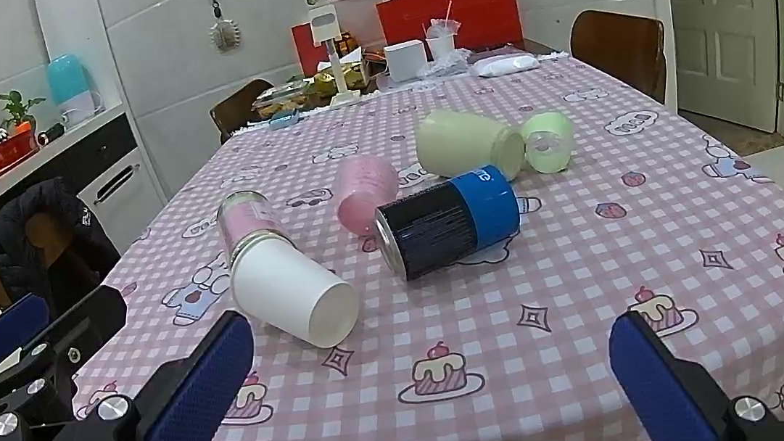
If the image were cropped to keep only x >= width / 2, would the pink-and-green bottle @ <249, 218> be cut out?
Yes.
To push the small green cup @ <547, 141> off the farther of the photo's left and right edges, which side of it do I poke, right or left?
Right.
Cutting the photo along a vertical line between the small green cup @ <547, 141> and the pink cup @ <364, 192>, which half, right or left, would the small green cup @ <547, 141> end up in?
Right.
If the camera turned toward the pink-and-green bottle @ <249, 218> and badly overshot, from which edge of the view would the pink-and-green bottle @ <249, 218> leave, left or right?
Right.
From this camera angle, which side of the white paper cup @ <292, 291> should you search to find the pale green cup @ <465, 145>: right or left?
Right.
